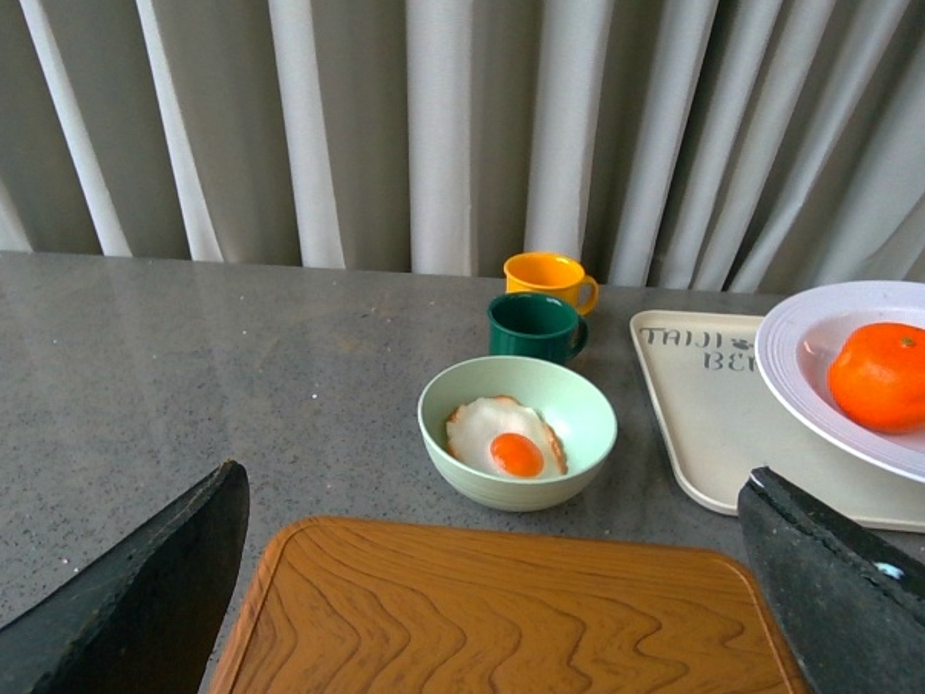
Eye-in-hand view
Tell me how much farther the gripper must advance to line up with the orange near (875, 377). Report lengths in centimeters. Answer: 26.6
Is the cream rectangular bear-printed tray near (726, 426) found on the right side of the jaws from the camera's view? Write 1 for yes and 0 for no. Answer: 1
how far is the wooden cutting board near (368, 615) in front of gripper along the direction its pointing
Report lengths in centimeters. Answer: 13.2
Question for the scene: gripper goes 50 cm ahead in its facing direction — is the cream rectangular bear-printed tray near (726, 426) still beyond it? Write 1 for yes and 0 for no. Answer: 0
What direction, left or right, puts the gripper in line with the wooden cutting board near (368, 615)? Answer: left
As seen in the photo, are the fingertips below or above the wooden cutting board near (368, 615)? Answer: above
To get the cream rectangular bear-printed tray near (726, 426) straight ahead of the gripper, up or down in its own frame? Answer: down
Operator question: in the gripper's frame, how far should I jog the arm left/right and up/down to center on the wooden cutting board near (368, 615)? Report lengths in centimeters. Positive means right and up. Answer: -4.3, -20.9
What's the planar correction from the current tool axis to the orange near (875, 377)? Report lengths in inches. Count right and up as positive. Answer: +11.3, -5.8
